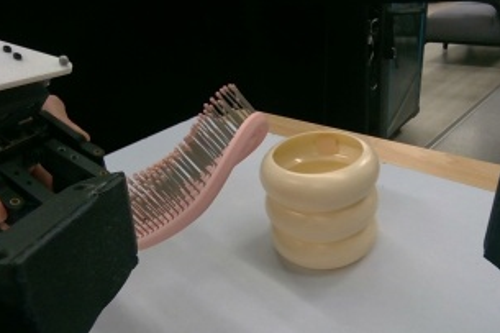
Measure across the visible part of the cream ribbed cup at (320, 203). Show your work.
Real size ~ 12.8 cm
Opposite edges: (320, 132), (320, 268)
Size in the image = 268 - 132 = 136 px
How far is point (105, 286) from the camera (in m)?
0.08
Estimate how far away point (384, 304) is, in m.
0.29
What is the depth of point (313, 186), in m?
0.28
